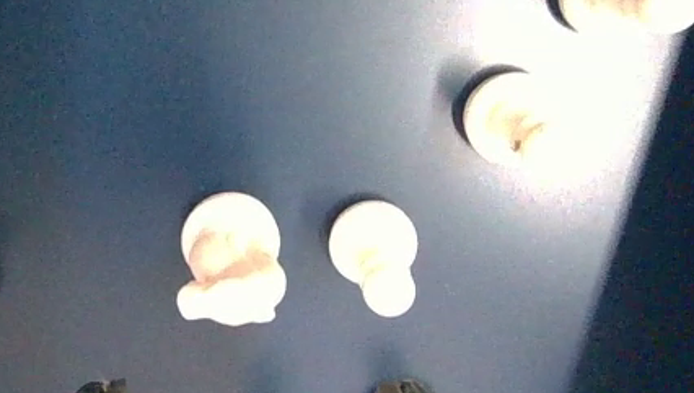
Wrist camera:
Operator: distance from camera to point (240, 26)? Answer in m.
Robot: Approx. 0.12 m.
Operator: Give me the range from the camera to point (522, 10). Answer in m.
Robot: Approx. 0.12 m.
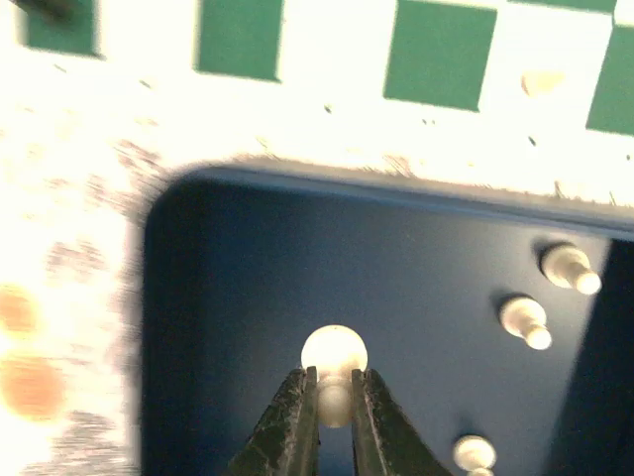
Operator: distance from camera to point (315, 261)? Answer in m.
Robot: Approx. 0.18 m.
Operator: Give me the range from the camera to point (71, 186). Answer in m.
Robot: Approx. 0.19 m.
